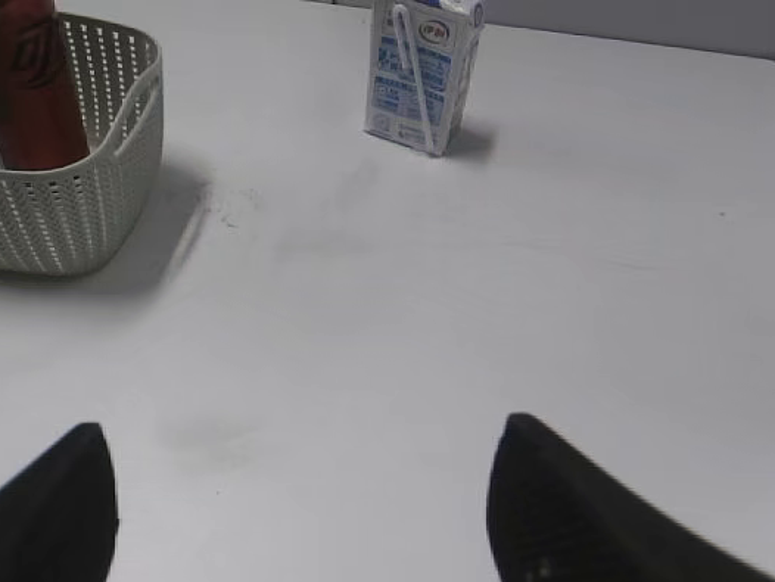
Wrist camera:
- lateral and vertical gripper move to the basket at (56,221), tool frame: left by 0.126 m, down by 0.034 m
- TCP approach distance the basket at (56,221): 0.272 m
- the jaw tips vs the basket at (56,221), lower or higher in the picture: lower
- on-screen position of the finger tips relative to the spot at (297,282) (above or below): below
